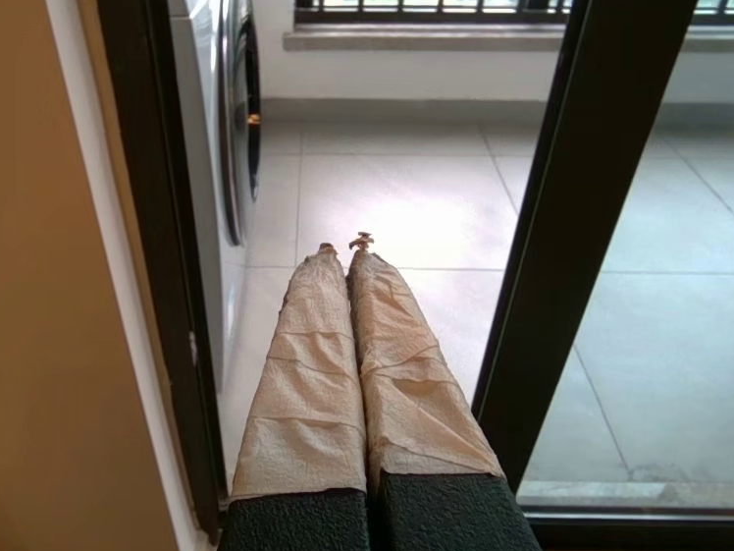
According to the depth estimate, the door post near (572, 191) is 24 in from the camera.
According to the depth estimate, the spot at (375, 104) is 76 in from the camera.
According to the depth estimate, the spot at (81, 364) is 20 in from the camera.
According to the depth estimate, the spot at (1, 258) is 18 in from the camera.
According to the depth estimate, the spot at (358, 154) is 71 in from the camera.
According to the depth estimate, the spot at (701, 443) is 47 in from the camera.
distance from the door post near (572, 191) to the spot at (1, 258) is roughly 19 in
